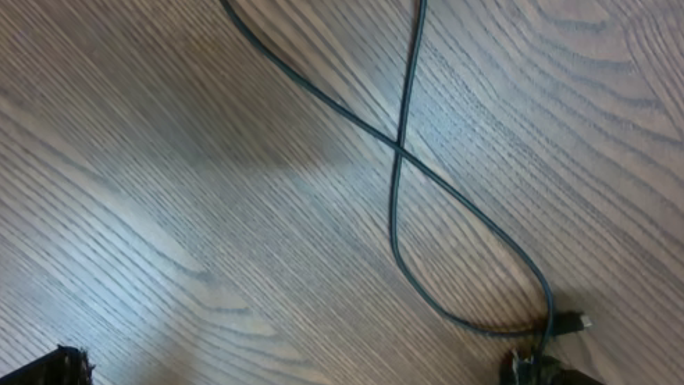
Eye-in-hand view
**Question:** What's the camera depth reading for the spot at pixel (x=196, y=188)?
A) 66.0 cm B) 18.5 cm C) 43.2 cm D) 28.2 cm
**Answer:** D

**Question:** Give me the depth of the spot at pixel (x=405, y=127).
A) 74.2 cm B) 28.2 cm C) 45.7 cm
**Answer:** B

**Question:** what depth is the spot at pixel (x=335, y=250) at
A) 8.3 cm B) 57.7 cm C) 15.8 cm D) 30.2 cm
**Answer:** D

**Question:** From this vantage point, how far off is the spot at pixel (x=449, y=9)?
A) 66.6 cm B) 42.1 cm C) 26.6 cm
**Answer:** C

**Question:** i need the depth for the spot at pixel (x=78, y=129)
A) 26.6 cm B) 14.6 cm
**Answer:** A

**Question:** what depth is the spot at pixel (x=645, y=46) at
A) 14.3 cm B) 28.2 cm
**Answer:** B

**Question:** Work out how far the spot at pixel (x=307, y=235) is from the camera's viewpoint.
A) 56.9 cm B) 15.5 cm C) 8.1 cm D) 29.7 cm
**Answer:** D

